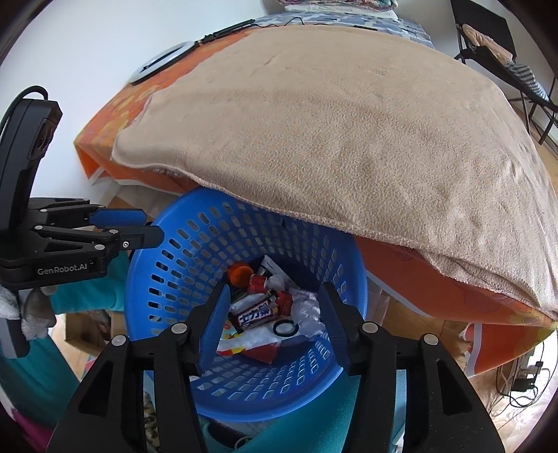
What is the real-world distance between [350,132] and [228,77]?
0.686ft

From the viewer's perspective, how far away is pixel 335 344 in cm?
8.2

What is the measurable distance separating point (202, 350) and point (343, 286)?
16.7 centimetres

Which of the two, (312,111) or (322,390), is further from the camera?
(312,111)

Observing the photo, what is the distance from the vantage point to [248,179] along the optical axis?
0.159m

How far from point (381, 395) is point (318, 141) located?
0.169 meters

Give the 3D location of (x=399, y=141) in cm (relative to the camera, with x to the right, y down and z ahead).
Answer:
(10.6, -7.7, 14.8)

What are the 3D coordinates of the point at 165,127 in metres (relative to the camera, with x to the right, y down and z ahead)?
(-0.137, -0.131, 0.221)

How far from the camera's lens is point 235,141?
7.00 inches

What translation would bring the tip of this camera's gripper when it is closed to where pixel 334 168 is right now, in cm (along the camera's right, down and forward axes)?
(4.3, -8.3, 1.9)

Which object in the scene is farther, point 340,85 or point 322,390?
point 340,85

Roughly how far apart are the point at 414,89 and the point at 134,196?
2.732 ft

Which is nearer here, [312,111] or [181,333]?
[181,333]

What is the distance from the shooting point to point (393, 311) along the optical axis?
358 mm

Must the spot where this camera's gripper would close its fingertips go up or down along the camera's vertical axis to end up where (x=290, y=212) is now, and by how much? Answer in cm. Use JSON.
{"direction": "up", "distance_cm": 5.0}

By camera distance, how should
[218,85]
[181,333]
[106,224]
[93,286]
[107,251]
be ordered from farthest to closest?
[93,286]
[218,85]
[106,224]
[107,251]
[181,333]

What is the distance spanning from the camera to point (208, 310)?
0.088 m

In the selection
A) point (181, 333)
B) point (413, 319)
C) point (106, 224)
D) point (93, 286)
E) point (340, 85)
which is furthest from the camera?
point (413, 319)

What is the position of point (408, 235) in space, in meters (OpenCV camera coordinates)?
(0.085, 0.002, 0.117)

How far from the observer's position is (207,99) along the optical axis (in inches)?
8.95

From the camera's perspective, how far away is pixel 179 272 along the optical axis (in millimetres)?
285

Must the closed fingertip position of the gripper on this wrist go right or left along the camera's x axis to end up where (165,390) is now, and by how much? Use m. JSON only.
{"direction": "left", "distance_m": 0.033}

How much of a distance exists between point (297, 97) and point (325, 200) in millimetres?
132

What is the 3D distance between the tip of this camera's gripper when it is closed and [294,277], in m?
0.276

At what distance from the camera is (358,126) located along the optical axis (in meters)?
0.163

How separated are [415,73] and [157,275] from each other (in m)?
0.467

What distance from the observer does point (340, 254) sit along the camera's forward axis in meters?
0.201
